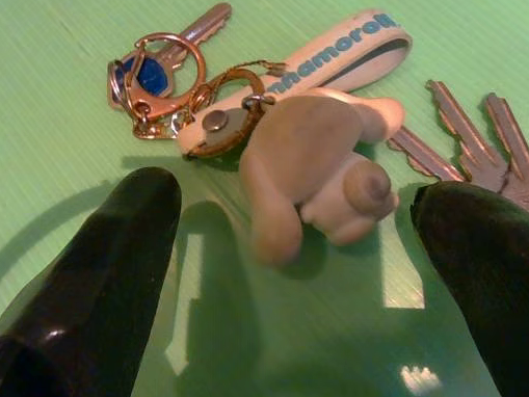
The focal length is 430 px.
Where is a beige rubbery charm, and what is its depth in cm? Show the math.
Position in the image: (303, 174)
Opposite edges: (240, 171), (390, 184)
Size in the image = √((390 - 240)² + (184 - 171)²) = 151 px
Physical size ≈ 3.5 cm
Depth = focal length × physical size / size in the image = 430 × 3.5 / 151 = 10.0 cm
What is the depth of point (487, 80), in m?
0.13
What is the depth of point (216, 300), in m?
0.11
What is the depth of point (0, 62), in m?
0.15
